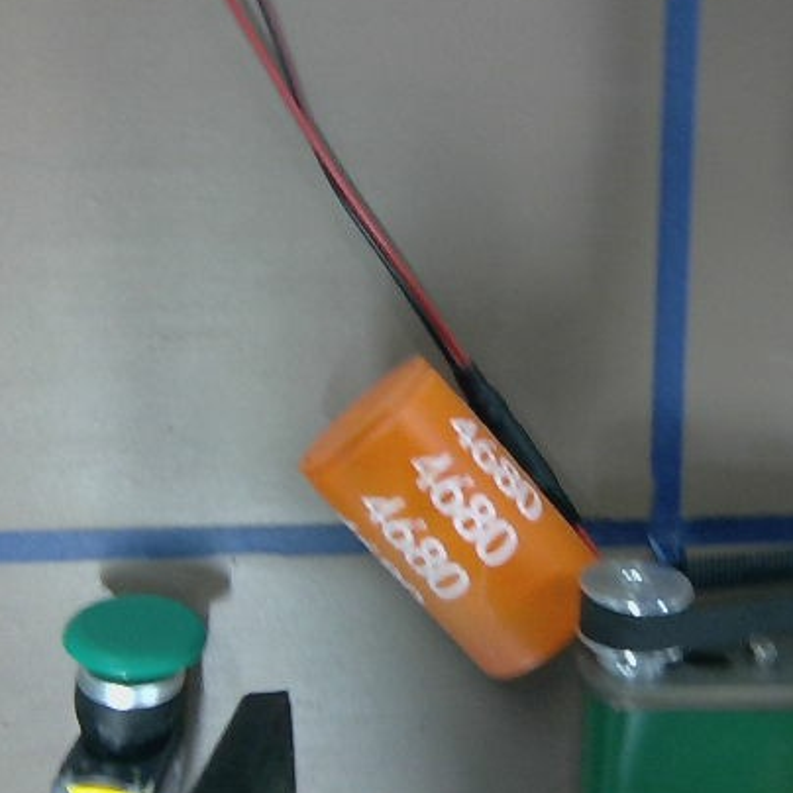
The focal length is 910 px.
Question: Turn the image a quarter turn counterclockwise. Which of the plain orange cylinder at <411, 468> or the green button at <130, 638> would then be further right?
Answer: the green button

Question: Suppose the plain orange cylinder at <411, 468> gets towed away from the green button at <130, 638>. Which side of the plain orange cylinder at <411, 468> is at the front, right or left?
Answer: right

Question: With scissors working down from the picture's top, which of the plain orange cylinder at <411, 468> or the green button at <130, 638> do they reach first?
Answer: the plain orange cylinder

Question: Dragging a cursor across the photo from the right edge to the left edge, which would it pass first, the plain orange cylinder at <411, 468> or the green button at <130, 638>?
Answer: the plain orange cylinder

